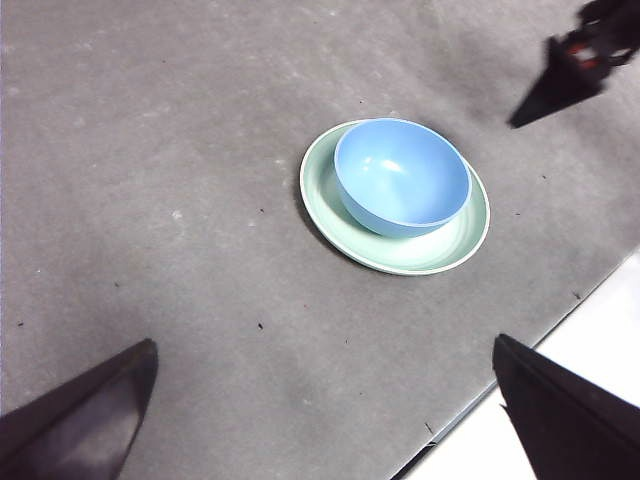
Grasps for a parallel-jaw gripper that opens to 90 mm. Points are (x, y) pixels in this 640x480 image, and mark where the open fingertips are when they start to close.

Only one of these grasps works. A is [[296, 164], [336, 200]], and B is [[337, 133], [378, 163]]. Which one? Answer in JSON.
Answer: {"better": "B", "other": "finger_hits_object"}

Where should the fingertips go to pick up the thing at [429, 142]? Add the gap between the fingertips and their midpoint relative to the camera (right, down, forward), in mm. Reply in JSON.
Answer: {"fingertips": [[394, 188], [466, 221]], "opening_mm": 78, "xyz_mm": [103, -36, 457]}

